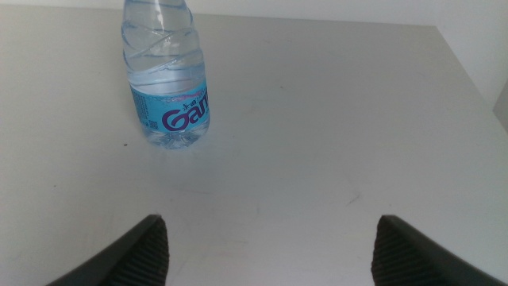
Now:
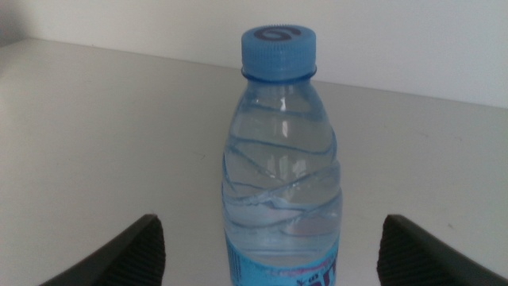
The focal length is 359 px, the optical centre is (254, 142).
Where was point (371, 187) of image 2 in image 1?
[233, 72]
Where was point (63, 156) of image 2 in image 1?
out of view
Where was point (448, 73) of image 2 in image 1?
out of view
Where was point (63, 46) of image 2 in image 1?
out of view
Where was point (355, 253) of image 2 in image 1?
[224, 108]
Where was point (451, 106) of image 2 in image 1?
[286, 17]
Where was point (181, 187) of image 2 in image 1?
[86, 92]
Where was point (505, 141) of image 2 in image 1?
[320, 35]
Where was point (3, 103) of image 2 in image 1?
out of view
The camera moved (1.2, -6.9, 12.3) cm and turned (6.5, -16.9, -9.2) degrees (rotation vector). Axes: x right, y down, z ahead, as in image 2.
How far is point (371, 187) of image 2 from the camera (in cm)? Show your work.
Match in image 1: (233, 72)
Lens distortion: small
Without the rotation = (233, 72) rotated by (-6.5, 16.9, 9.2) degrees = (348, 118)
Shift in y = 118 - 187 = -69 px
Pixels from centre = 118 - 142 = -24 px
Depth = (focal length · move down - pixels from centre · move ahead) / shift = (359 · (-6.9) - (-24) · 12.3) / (-69) = (-2477.1 - (-295.2)) / (-69) = -2181.9 / (-69) = 31.6 cm
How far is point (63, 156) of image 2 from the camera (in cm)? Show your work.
Match in image 1: out of view, so can't triangulate
Depth ≈ 37.8 cm
